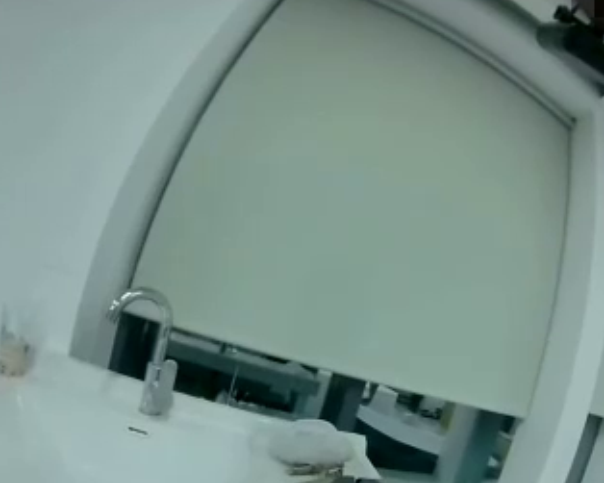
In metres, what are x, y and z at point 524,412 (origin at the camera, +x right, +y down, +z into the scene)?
(0.916, 0.652, 0.830)

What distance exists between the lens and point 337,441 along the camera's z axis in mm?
483

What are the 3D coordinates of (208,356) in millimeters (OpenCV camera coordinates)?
(-470, 534, 1326)

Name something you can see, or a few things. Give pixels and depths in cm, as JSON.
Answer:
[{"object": "curved metal tap", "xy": [154, 385], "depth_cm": 50.9}]

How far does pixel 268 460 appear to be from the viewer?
0.472 metres

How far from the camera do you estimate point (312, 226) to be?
92.6 centimetres

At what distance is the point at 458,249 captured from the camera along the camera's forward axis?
968mm

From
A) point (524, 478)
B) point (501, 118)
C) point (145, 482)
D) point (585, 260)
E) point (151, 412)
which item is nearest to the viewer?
point (145, 482)

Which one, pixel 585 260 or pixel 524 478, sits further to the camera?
pixel 585 260

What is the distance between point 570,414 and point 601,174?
1.151 metres

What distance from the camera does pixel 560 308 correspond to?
937 millimetres

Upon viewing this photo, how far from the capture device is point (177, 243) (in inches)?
34.43

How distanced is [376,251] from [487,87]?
102.7 centimetres

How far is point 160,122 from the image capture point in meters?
0.812

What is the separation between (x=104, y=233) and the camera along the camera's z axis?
0.700 meters

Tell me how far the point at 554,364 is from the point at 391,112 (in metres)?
1.198

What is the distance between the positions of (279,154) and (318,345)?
0.616 metres

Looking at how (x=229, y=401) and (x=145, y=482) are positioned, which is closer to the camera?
(x=145, y=482)
